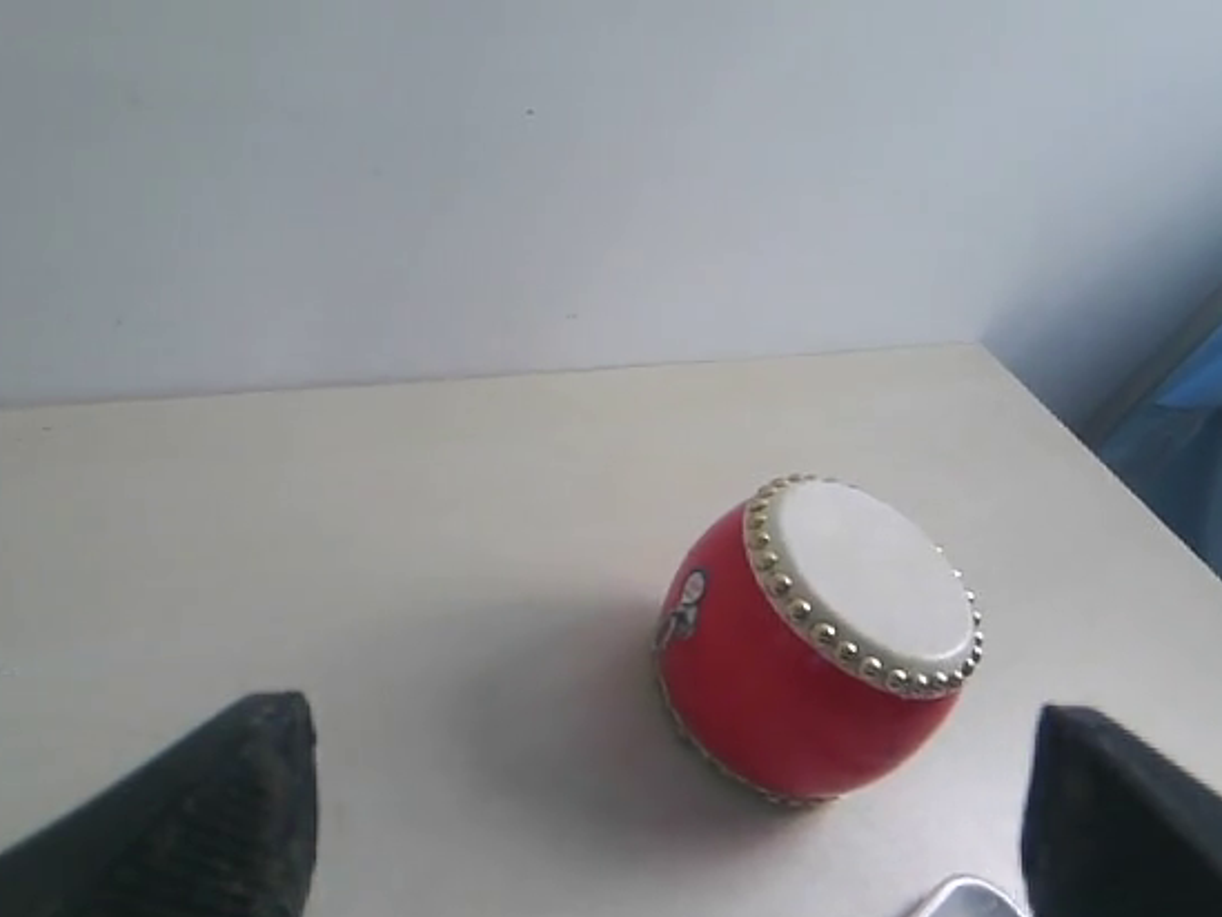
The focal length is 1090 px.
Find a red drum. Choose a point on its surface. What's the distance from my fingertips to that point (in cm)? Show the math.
Where the fingertips would meet: pixel (689, 776), depth ≈ 12.0 cm
Red drum: pixel (820, 639), depth ≈ 43.7 cm
Ahead = object depth - fingertip depth = 43.7 - 12.0 = 31.7 cm
Right of the fingertips ≈ 5.6 cm
Down from the fingertips ≈ 3.0 cm
Straight-line distance = sqrt(ahead^2 + right^2 + down^2) = sqrt(31.7^2 + 5.6^2 + 3.0^2) = 32.3 cm
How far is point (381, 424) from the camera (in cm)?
55.2
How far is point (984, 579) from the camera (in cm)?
72.9
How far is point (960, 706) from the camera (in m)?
0.62
